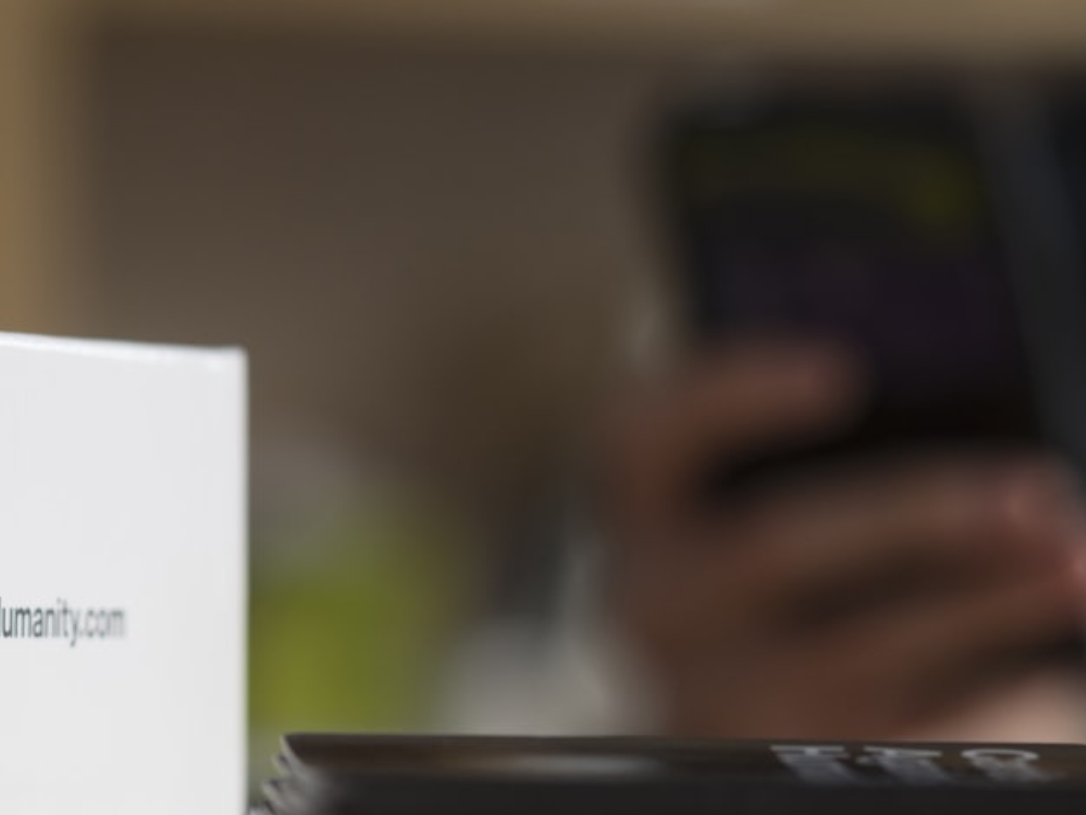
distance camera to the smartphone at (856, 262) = 33.5 inches
